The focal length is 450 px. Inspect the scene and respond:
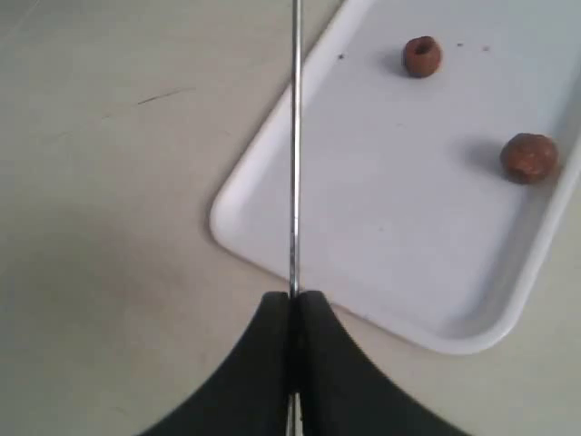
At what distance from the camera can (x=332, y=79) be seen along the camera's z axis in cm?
33.4

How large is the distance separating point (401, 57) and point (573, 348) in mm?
209

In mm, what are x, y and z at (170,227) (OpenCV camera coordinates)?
(-88, 20, 331)

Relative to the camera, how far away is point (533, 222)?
0.743 ft

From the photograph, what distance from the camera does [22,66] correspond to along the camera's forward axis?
1.859 ft

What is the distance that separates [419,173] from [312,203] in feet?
0.224

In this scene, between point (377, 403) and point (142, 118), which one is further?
point (142, 118)

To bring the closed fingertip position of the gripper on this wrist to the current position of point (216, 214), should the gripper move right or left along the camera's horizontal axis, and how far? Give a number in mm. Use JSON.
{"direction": "left", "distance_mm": 51}

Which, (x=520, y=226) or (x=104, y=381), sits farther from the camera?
(x=104, y=381)

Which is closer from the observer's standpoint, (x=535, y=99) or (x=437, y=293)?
(x=437, y=293)

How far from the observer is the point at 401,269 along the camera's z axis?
243mm

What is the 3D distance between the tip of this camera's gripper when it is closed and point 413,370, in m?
0.125

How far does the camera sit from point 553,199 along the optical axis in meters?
0.223

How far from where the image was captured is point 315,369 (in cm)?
8.1

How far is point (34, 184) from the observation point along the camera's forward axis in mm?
428

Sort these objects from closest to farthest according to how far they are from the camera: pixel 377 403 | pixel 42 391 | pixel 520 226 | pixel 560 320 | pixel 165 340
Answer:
pixel 377 403 < pixel 560 320 < pixel 520 226 < pixel 165 340 < pixel 42 391

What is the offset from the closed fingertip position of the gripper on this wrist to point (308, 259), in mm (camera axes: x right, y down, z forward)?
(10, 2, 149)

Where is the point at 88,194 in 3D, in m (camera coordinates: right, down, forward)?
(-0.173, -0.005, 0.388)

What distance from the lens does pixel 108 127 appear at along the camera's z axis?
1.396ft

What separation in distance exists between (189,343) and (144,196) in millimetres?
133

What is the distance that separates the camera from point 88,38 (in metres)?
0.531

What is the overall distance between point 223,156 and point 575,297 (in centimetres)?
24.0

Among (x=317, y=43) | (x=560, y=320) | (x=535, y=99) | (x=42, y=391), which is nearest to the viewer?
(x=560, y=320)

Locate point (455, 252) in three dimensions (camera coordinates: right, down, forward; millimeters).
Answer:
(87, 28, 235)

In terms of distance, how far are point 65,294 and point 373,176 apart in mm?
245

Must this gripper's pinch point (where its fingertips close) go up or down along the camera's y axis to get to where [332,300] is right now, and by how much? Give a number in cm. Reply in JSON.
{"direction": "down", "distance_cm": 2.2}

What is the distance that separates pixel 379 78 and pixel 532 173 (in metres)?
0.129
